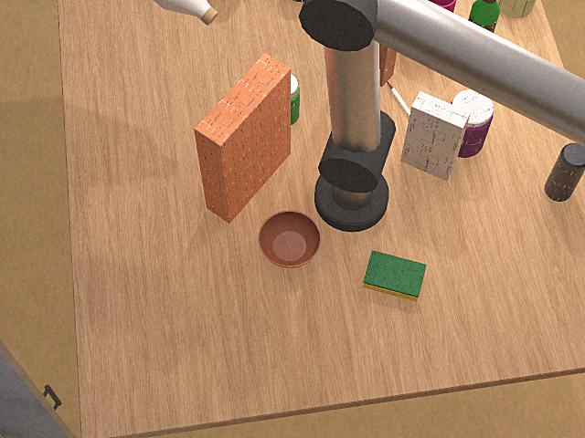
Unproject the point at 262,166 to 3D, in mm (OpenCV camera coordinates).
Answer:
(-55, -97, 1788)

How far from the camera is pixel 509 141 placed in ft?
6.223

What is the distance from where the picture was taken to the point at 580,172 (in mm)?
1740

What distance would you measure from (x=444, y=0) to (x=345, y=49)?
0.761 metres

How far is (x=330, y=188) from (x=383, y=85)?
28.0cm

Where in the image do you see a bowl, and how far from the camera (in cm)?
(290, 238), 179.6 cm

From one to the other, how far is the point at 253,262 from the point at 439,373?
387 millimetres

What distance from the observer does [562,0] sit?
3.147 m

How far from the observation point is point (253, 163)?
173.9 cm

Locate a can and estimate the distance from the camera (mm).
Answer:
[566, 172], 1743 mm

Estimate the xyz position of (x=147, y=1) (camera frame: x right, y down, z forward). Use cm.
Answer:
(-30.5, -45.9, 204.9)

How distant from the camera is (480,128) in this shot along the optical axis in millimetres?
1786

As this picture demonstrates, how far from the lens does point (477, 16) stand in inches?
74.59

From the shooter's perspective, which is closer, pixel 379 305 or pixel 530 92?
pixel 530 92

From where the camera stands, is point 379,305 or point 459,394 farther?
point 459,394

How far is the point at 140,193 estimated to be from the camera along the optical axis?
1841mm

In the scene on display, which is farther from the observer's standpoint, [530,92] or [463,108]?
[463,108]

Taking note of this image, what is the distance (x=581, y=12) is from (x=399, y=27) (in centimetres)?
203.7

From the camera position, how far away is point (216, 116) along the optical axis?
158.8 centimetres
